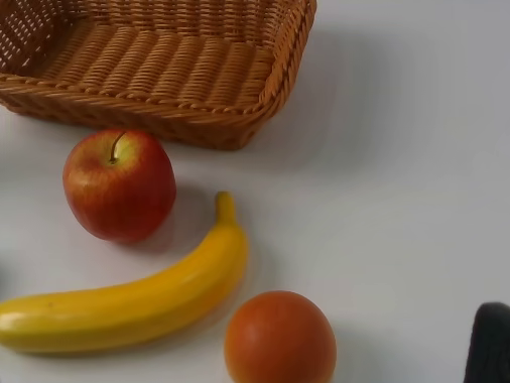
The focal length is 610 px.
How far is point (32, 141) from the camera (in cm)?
52.8
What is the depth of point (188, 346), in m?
0.391
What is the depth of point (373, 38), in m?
0.590
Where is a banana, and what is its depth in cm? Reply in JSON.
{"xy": [130, 313], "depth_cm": 37.3}
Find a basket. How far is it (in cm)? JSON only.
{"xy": [179, 54], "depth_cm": 57.3}
